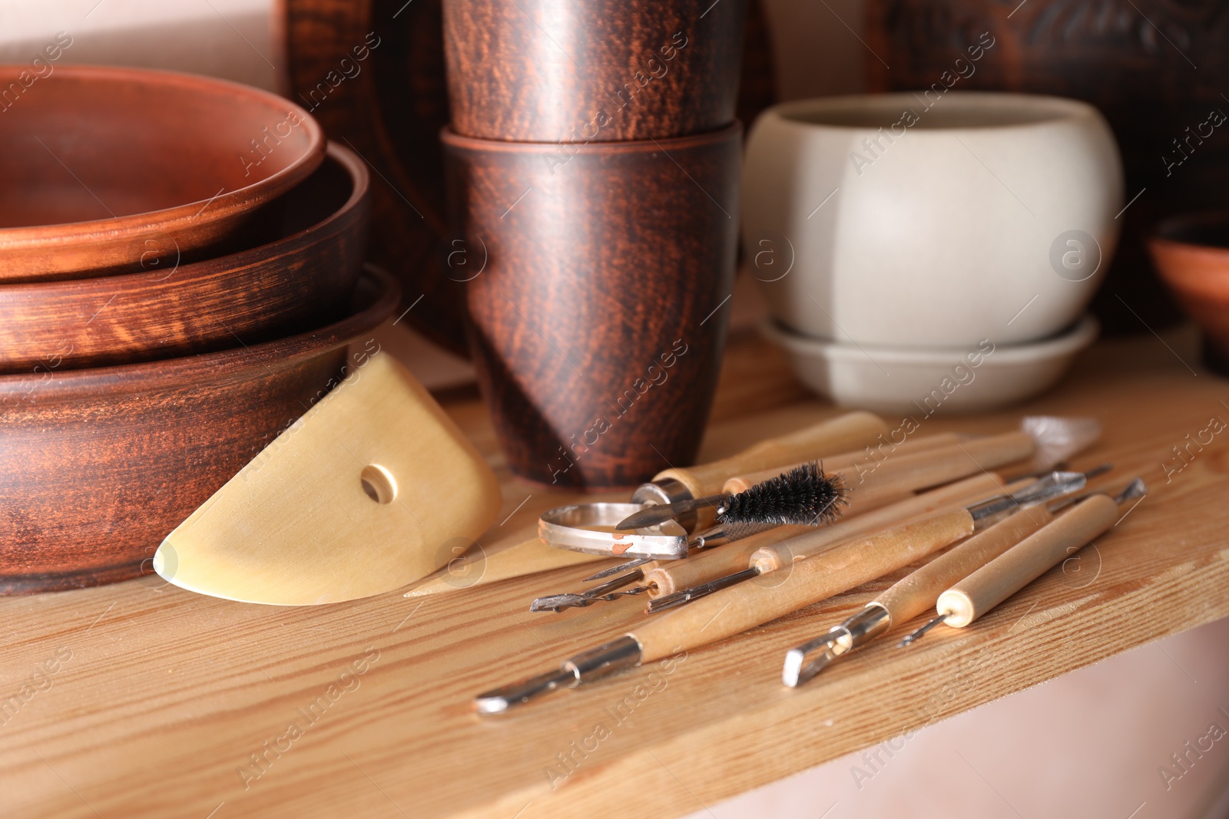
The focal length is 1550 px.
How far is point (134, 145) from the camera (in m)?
0.50
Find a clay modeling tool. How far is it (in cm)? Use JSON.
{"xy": [766, 598], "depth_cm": 40.4}
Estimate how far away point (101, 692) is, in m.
0.39
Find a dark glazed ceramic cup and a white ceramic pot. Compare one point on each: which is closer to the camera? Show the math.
Dark glazed ceramic cup: pixel (597, 295), depth ≈ 47.2 cm
White ceramic pot: pixel (931, 216), depth ≈ 52.0 cm
Comparison: 47.2 < 52.0
Answer: dark glazed ceramic cup
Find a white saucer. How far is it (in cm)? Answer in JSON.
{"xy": [932, 371], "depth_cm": 54.1}
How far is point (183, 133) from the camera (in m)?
0.50
